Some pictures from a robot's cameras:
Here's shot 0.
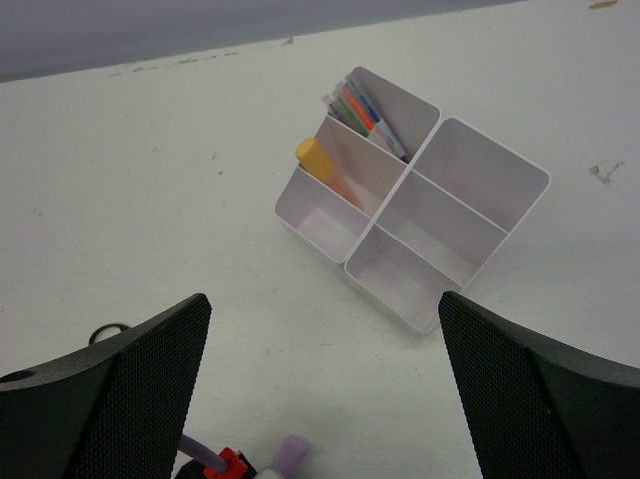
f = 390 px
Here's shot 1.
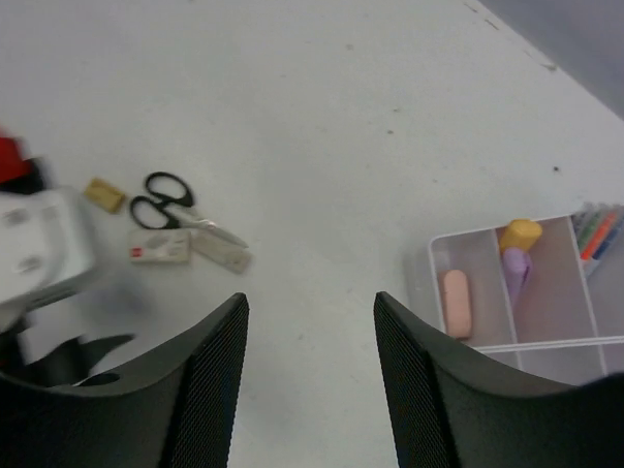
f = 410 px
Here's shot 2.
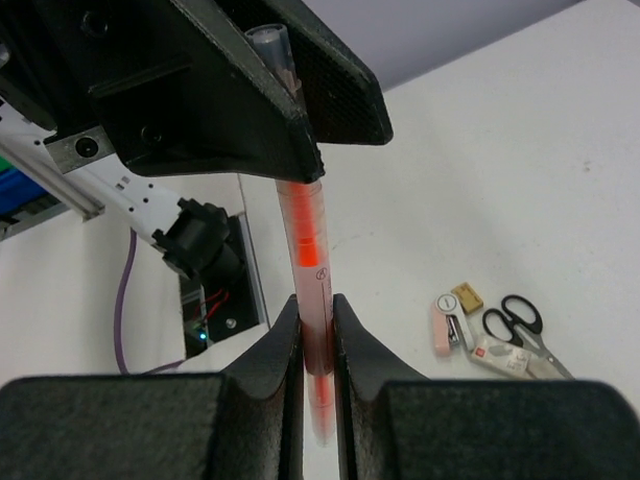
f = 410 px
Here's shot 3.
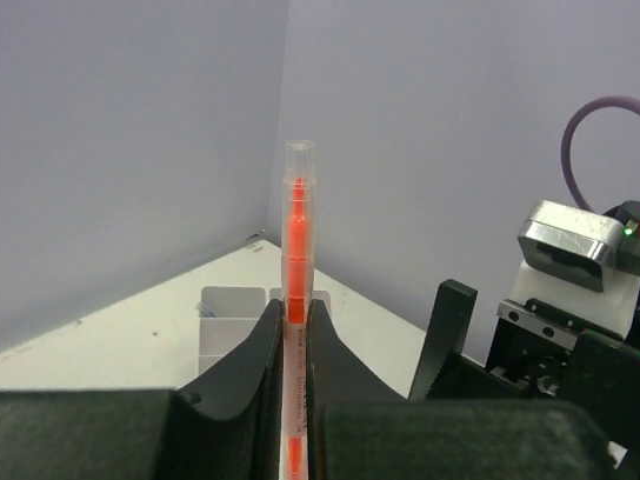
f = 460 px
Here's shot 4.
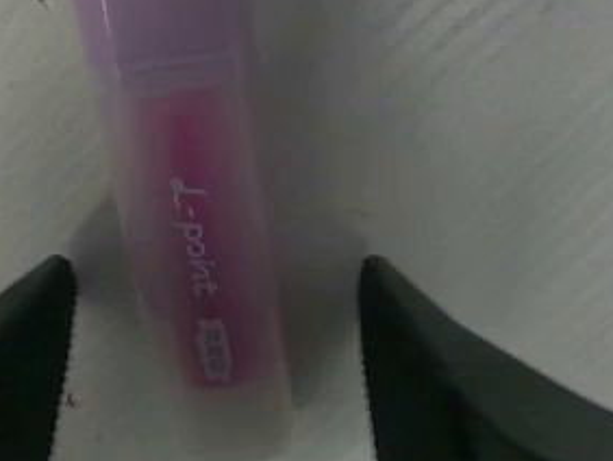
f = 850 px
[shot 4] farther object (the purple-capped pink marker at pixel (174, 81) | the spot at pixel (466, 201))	The spot at pixel (466, 201).
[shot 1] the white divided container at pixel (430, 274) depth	0.34 meters.
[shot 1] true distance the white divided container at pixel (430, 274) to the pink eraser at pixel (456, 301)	0.04 meters.
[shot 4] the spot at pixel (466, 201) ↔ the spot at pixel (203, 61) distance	0.05 meters.
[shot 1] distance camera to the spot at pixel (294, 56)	0.44 meters.
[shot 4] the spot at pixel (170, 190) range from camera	0.13 meters.
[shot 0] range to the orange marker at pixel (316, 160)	0.36 meters.
